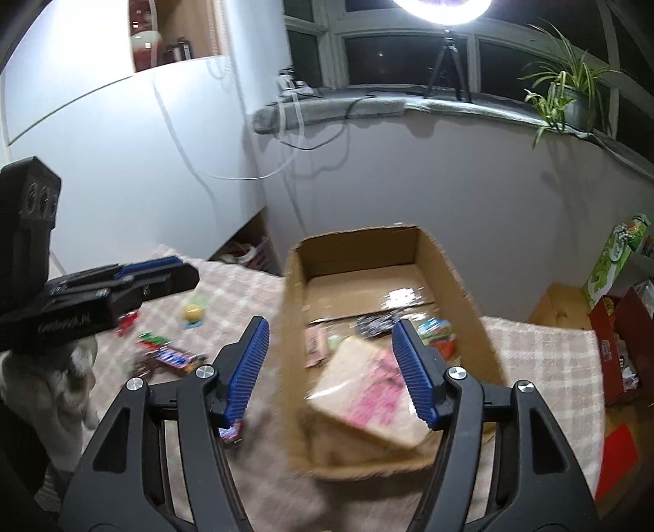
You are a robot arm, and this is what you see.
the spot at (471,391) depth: 6 cm.
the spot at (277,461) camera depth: 17 cm.
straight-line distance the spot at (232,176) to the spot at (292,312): 55 cm.
